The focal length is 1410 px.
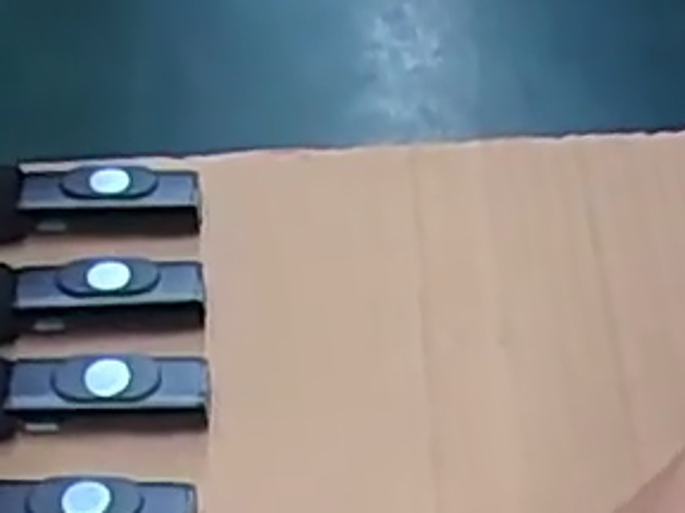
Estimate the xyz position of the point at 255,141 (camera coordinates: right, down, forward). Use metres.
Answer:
(-0.024, -0.032, 0.392)

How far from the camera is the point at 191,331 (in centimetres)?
34.9

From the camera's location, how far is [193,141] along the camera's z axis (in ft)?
1.286

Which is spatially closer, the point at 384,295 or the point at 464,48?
the point at 384,295

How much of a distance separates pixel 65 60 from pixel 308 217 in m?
0.092

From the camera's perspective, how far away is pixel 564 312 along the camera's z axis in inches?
13.92

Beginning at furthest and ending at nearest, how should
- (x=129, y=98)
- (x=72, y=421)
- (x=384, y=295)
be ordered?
(x=129, y=98)
(x=384, y=295)
(x=72, y=421)

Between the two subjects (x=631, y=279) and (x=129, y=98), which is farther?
(x=129, y=98)

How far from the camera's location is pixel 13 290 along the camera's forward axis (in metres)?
0.345

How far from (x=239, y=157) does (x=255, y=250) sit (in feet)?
0.107

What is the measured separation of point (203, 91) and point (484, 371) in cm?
12.1

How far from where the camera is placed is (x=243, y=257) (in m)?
0.367

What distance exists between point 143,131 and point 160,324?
0.228 ft

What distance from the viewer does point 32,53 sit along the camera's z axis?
1.373ft

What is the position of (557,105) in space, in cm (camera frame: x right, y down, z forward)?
(6.1, -4.3, 39.4)

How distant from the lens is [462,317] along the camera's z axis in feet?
1.168

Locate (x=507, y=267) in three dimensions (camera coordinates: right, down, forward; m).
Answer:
(0.043, 0.003, 0.365)

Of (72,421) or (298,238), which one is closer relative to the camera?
(72,421)

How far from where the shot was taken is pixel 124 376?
325 millimetres

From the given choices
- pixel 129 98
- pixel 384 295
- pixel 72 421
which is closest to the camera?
pixel 72 421

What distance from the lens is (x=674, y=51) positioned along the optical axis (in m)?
0.410

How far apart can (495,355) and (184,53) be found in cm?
13.4

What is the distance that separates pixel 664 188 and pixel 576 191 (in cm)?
2.4
